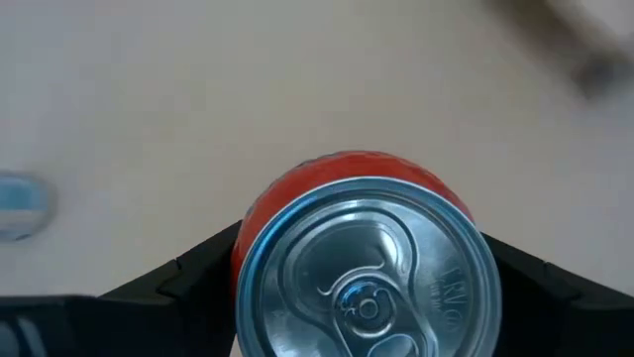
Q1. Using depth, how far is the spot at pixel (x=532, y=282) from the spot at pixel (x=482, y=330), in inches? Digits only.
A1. 0.6

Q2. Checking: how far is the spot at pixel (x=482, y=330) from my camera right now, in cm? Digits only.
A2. 6.8

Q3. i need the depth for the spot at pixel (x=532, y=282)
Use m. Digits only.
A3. 0.067

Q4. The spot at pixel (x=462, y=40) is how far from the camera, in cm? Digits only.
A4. 20.4

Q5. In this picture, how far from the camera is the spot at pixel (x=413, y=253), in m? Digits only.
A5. 0.069

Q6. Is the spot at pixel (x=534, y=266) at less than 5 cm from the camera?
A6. no

